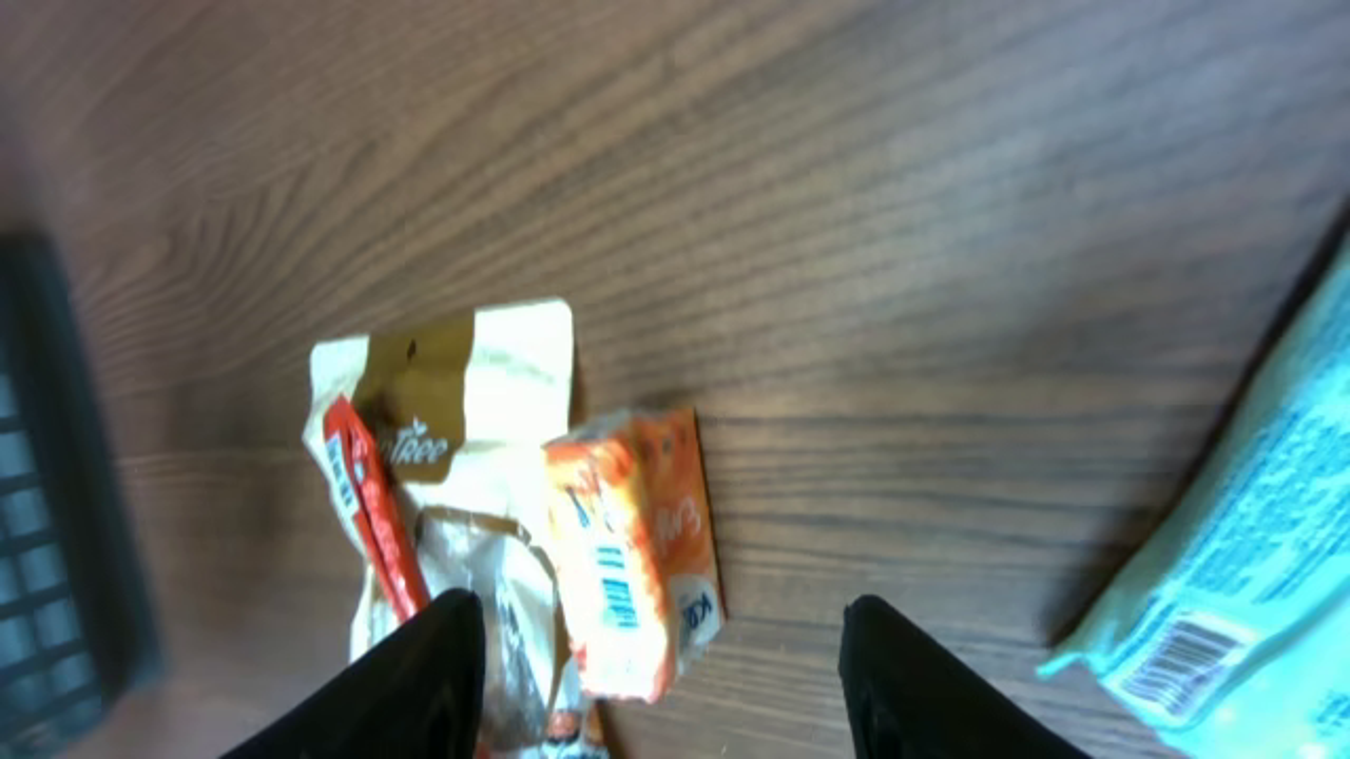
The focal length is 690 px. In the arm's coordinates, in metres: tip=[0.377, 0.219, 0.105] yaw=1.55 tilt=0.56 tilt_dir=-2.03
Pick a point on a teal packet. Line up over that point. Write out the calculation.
Teal packet: pixel (1211, 635)
Spot straight below the gripper: (870, 433)
Offset right in the image: about 0.078 m
Offset up in the image: about -0.026 m
Image right, in the arm's axes = (cos(yaw), sin(yaw)) = (cos(1.55), sin(1.55)) = (0.021, 1.000)
Image up, in the arm's axes = (-sin(yaw), cos(yaw)) = (-1.000, 0.021)
Move = offset right * image right + offset up * image up = 0.078 * (0.021, 1.000) + (-0.026) * (-1.000, 0.021) = (0.028, 0.077) m
Target = tip + move = (0.377, 0.219) + (0.028, 0.077) = (0.405, 0.296) m
Distance to move = sqrt(0.028^2 + 0.077^2) = 0.082 m
Already lined up (within 0.02 m)? 0.082 >= 0.02, so no
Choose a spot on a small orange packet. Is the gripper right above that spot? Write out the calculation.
Small orange packet: pixel (635, 559)
Spot straight below the gripper: (870, 433)
Offset right in the image: about -0.047 m
Offset up in the image: about -0.030 m
Image right, in the arm's axes = (cos(yaw), sin(yaw)) = (cos(1.55), sin(1.55)) = (0.021, 1.000)
Image up, in the arm's axes = (-sin(yaw), cos(yaw)) = (-1.000, 0.021)
Move = offset right * image right + offset up * image up = -0.047 * (0.021, 1.000) + (-0.030) * (-1.000, 0.021) = (0.029, -0.048) m
Target = tip + move = (0.377, 0.219) + (0.029, -0.048) = (0.406, 0.171) m
Distance to move = sqrt(0.029^2 + (-0.048)^2) = 0.056 m
Lined up (within 0.02 m)? 0.056 >= 0.02, so no
